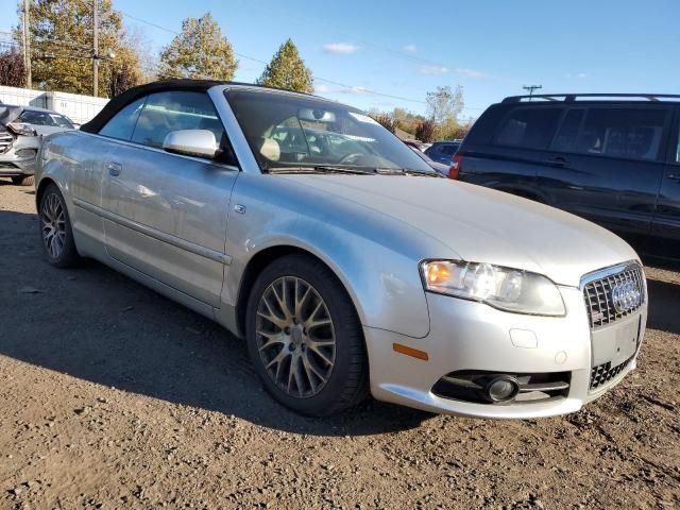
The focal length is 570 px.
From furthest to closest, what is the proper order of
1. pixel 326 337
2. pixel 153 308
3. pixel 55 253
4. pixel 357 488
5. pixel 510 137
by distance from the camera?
pixel 510 137 > pixel 55 253 > pixel 153 308 > pixel 326 337 > pixel 357 488

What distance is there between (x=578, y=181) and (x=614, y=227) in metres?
0.57

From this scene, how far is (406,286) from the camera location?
2346 millimetres

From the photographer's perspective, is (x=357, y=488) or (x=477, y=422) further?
(x=477, y=422)

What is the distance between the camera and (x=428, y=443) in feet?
8.75

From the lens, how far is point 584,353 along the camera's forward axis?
2.43m

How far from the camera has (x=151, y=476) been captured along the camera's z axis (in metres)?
2.24

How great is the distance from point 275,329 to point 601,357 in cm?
156

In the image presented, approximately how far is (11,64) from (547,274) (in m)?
43.5

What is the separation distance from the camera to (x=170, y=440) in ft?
8.19

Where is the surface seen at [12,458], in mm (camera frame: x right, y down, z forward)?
(-1315, 816, 2273)

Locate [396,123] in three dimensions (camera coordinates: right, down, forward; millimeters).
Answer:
(6670, -15398, 66500)

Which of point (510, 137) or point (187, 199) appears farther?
point (510, 137)

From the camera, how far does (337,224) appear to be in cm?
260

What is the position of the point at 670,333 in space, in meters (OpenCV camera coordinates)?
(2.69, 0.64, 4.61)

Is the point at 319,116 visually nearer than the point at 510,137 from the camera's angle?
Yes

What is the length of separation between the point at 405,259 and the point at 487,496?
3.34 feet

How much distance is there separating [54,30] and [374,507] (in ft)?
145

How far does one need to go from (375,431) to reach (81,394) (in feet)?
4.84

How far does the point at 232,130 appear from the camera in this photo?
3279mm

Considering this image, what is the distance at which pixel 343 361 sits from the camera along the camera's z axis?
2.55 meters

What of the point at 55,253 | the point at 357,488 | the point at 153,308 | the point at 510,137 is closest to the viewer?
the point at 357,488

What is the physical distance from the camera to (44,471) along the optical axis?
2.22m
